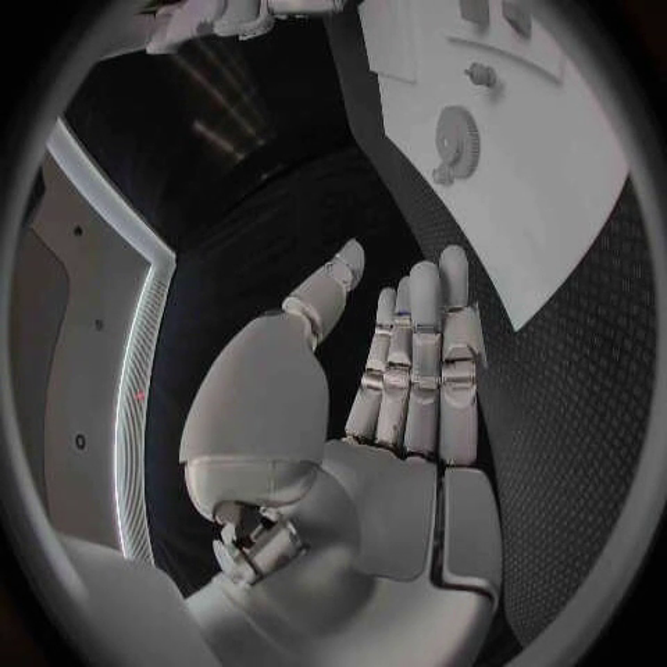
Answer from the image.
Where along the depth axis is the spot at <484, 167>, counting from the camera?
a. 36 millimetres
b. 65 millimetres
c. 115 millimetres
c.
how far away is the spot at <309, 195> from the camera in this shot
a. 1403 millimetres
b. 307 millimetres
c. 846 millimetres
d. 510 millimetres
a.
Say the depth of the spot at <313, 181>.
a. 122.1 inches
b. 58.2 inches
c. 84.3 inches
b.
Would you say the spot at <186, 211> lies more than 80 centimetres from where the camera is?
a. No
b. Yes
b.
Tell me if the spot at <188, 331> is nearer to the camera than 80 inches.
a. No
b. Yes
b.
